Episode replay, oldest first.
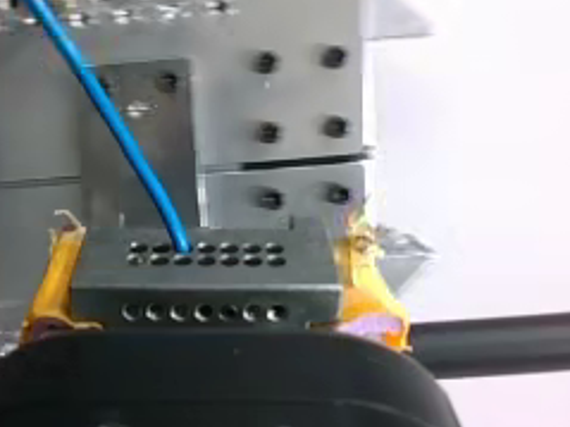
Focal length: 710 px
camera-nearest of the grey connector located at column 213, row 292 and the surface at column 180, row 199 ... grey connector located at column 213, row 292
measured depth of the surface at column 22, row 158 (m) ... 0.316
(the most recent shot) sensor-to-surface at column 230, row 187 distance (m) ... 0.327
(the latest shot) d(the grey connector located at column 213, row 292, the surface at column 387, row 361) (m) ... 0.035
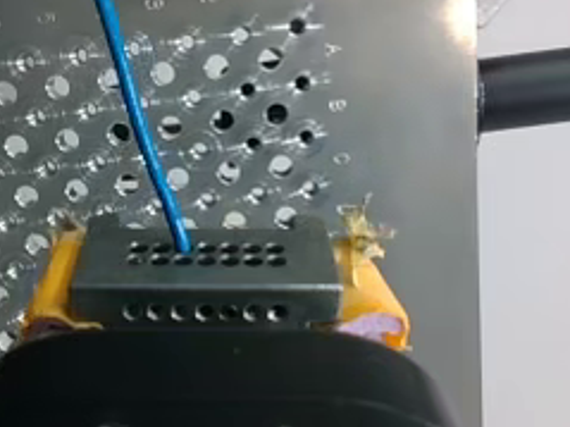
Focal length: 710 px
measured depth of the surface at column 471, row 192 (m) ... 0.282
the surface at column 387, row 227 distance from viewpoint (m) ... 0.285
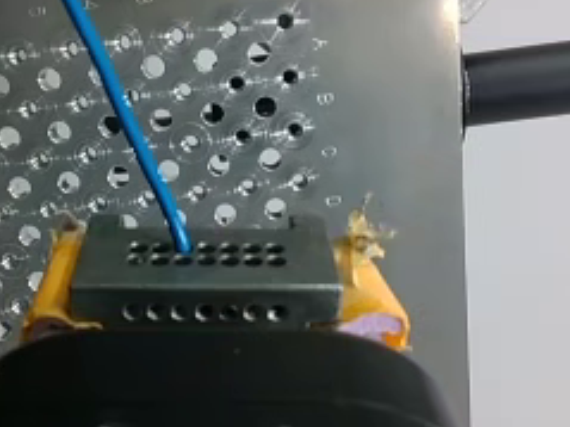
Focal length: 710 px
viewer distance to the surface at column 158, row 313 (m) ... 0.114
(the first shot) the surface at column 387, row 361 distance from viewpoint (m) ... 0.085
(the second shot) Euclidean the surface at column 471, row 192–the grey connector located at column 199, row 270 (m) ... 0.187
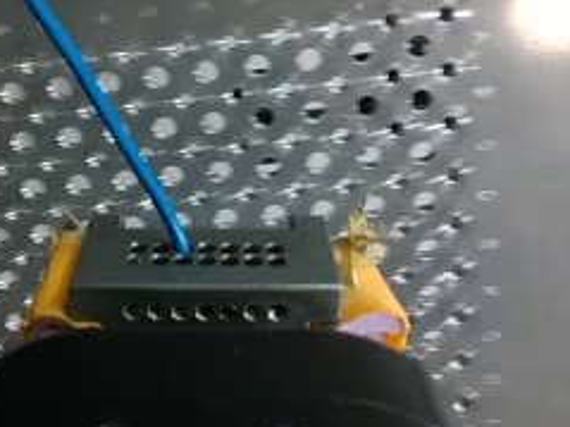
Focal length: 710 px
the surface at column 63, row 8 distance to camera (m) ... 0.272
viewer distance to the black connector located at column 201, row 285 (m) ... 0.113
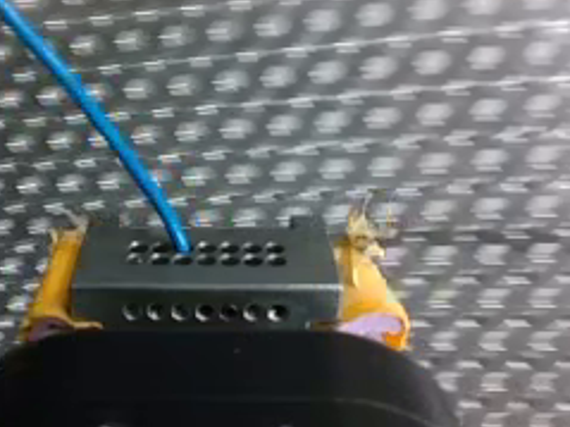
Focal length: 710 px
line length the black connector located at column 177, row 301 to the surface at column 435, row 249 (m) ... 0.215
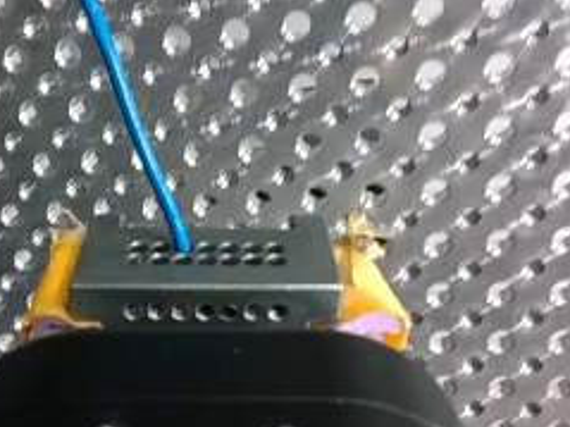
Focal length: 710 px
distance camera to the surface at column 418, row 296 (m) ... 0.265
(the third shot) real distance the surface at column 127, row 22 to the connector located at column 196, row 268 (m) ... 0.172
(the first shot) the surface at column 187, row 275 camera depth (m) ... 0.114
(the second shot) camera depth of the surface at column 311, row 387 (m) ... 0.080
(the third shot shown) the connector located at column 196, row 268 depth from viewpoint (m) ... 0.117
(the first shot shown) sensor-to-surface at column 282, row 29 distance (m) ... 0.317
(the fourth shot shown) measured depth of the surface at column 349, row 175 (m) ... 0.291
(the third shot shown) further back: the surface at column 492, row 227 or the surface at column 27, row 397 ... surface at column 492, row 227
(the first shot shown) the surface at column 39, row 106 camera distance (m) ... 0.312
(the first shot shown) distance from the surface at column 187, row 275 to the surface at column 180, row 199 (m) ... 0.212
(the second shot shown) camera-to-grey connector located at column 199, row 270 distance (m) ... 0.116
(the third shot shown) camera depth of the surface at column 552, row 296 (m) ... 0.342
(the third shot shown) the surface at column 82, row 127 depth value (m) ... 0.272
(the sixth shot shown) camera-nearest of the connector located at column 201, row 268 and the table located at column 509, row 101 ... connector
